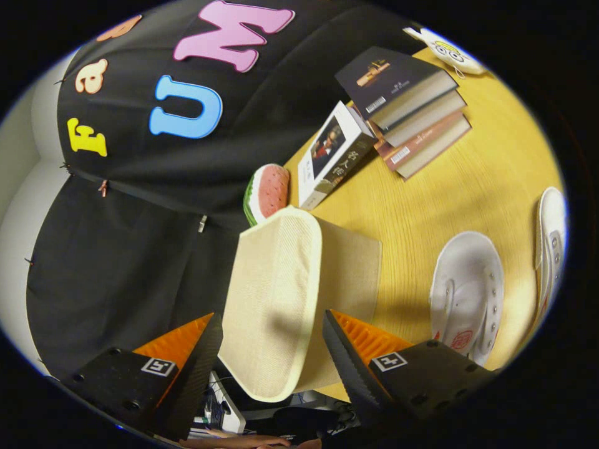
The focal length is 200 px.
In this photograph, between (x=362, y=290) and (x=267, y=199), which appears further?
(x=267, y=199)

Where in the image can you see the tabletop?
(467, 174)

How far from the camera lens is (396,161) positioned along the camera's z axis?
28.2 cm

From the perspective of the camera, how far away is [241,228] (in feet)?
3.877

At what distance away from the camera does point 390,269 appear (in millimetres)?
288

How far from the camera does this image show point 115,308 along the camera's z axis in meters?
0.639

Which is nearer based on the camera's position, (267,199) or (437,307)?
(437,307)

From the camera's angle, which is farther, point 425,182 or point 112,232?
point 112,232

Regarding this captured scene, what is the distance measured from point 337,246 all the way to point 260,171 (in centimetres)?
47.6

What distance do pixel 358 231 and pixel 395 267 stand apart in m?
0.121

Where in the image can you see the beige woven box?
[279,299]

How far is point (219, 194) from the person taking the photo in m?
1.013

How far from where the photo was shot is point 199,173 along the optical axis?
880 millimetres

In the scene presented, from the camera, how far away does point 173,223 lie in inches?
40.59

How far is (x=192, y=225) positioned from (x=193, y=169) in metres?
0.407

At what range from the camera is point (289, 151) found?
2.564 feet

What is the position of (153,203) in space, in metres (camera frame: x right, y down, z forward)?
(-0.880, -0.159, 1.010)

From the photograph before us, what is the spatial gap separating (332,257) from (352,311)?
91 millimetres

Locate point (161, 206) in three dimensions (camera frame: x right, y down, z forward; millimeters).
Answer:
(-828, -139, 1032)
